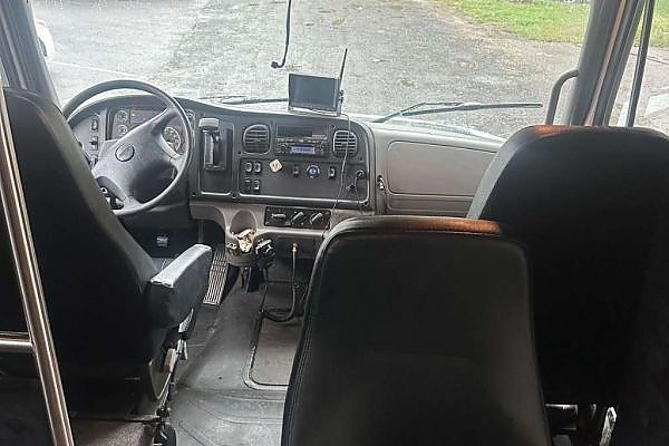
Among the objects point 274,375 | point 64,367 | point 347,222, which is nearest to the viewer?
point 347,222

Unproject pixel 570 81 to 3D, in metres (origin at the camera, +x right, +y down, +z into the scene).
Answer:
(0.77, -0.46, 2.18)

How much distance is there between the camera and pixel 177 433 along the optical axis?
1921 mm

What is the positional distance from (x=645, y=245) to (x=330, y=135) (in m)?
1.21

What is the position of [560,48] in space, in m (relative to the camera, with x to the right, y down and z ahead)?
(0.74, -0.57, 2.19)

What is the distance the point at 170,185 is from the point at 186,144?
0.15 metres

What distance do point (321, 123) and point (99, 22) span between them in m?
0.84

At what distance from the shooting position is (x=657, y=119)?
1847 mm

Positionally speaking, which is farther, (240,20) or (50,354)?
(240,20)

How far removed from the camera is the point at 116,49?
235 centimetres

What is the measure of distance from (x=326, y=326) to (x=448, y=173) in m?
1.45

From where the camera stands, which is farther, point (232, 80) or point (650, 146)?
point (232, 80)

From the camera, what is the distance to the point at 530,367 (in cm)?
110

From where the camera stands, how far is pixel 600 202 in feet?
4.50

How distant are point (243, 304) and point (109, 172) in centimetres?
73

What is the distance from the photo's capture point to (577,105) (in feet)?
7.01

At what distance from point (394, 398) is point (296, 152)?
4.64 ft

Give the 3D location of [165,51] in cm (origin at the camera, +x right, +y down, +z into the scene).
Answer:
(-60, -61, 238)

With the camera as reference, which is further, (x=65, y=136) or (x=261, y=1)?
(x=261, y=1)

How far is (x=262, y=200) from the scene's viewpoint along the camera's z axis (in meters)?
2.41

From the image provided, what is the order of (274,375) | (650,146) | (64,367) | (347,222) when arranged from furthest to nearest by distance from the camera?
(274,375) > (64,367) > (650,146) > (347,222)

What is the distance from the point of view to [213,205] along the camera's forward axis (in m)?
2.43

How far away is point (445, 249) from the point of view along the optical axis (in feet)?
3.34
